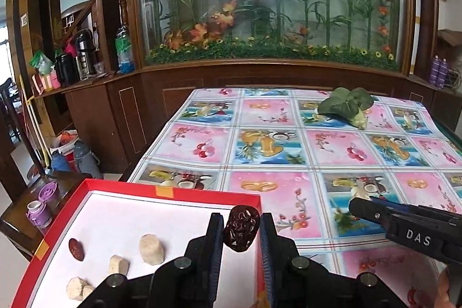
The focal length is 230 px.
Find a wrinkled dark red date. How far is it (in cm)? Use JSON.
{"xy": [242, 224], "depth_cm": 11.0}
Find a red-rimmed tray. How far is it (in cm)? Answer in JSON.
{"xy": [108, 216], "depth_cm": 26.1}
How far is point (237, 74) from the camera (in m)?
1.259
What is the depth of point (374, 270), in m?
0.203
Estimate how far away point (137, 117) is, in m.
1.412
